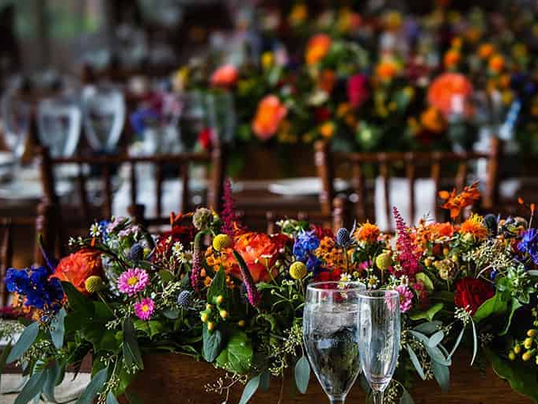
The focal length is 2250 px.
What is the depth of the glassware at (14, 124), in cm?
564.9
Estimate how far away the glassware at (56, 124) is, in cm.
546.5
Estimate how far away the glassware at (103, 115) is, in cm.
569.1
